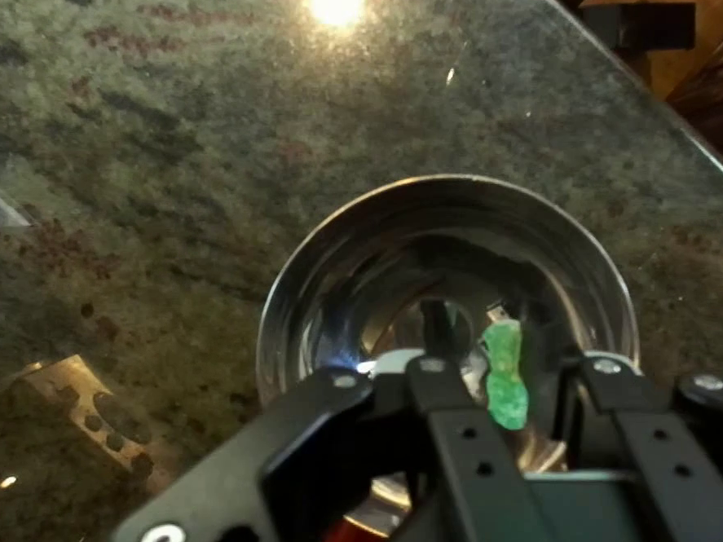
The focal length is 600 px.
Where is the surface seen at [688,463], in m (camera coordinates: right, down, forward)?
(0.050, 0.029, 0.089)

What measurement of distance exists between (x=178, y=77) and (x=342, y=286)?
0.377 feet

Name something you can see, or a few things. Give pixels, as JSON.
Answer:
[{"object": "green candy", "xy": [504, 376]}]

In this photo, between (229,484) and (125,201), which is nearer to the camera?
(229,484)

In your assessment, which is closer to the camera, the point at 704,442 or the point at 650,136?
the point at 704,442

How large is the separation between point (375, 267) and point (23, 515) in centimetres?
19.8

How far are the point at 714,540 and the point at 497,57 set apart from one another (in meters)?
0.205

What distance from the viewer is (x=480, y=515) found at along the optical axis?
75 millimetres

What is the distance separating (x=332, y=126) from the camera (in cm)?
24.4

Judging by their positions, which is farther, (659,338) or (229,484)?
(659,338)

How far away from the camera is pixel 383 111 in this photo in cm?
24.3

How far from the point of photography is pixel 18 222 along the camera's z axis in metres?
0.254

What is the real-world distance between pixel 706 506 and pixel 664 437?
0.90 inches

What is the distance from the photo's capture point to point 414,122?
0.796 ft

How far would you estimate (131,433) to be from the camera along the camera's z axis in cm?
25.9

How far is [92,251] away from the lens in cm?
25.3

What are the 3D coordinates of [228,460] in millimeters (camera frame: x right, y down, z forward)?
(-22, 32, 100)

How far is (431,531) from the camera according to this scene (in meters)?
0.078
